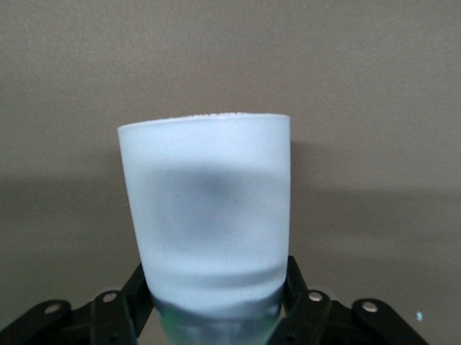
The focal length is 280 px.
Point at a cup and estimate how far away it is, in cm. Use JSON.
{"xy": [207, 176], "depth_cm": 10.3}
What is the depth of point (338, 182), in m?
0.198
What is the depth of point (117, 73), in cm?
18.3
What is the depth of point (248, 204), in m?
0.109
